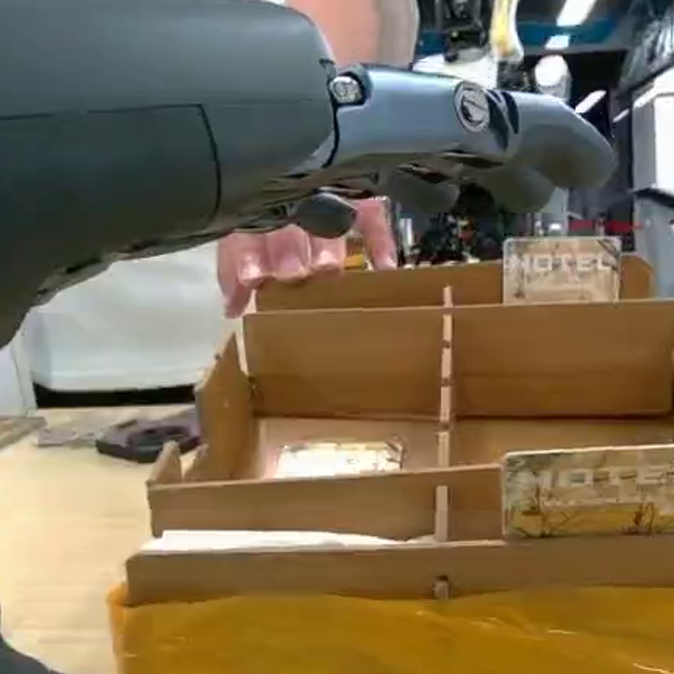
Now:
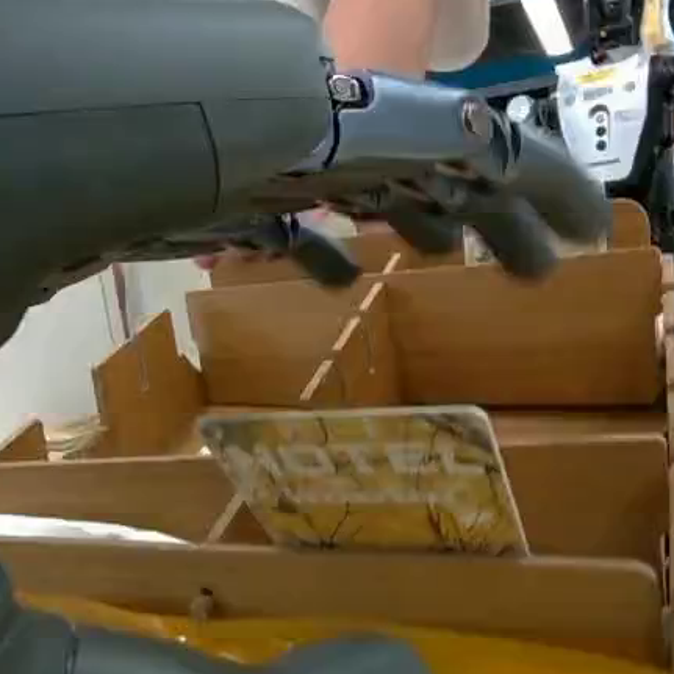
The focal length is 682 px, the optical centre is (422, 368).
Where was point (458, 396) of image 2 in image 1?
[511, 408]
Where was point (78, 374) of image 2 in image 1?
out of view
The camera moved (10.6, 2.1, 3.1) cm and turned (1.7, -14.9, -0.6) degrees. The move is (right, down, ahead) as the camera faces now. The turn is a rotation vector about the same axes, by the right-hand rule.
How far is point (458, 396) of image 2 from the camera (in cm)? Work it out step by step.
In image 1: (511, 408)
Lens distortion: small
With the camera's turn undone = (511, 408) rotated by (-1.7, 14.9, 0.6) degrees = (702, 434)
Shift in x = 702 - 458 = 244 px
Pixels from centre = 702 - 422 = 280 px
Depth = (focal length * move right - pixels from centre * move ahead) / shift = (682 * 10.6 - 280 * 3.1) / 244 = (7229.2 - 868) / 244 = 6361.2 / 244 = 26.1 cm
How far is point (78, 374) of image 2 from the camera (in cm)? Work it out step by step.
In image 1: out of view, so can't triangulate
Depth ≈ 65.8 cm
